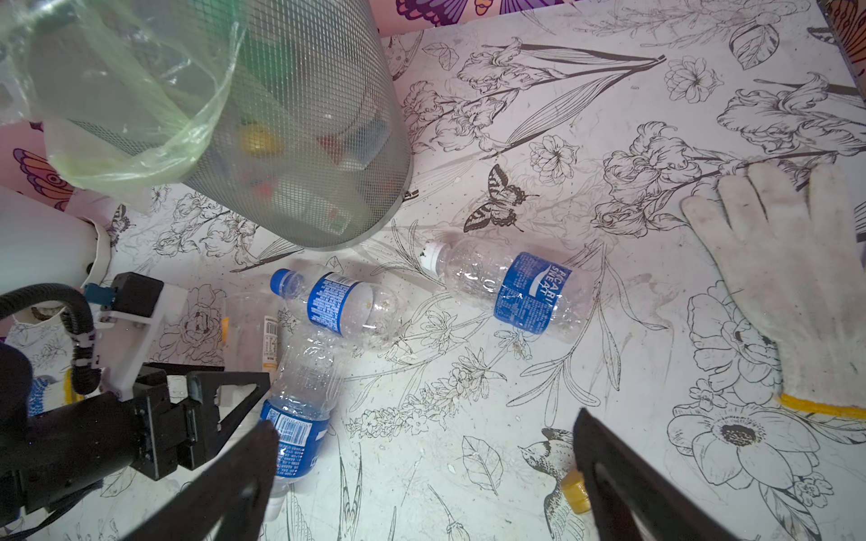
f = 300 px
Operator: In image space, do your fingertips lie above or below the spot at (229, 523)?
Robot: Above.
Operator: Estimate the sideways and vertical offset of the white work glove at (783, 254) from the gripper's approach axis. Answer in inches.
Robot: 12.7 inches to the right / 1.1 inches down.
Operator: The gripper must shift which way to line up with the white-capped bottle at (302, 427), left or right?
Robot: Left.
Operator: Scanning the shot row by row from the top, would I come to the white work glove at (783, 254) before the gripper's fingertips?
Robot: Yes.
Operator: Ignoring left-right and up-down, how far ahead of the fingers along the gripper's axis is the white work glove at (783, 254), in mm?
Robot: Around 191 millimetres.
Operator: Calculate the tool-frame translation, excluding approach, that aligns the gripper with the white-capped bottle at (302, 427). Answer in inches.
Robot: 4.5 inches to the left / 6.3 inches down.
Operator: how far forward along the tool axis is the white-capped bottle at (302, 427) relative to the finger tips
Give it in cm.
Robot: Around 12.4 centimetres.
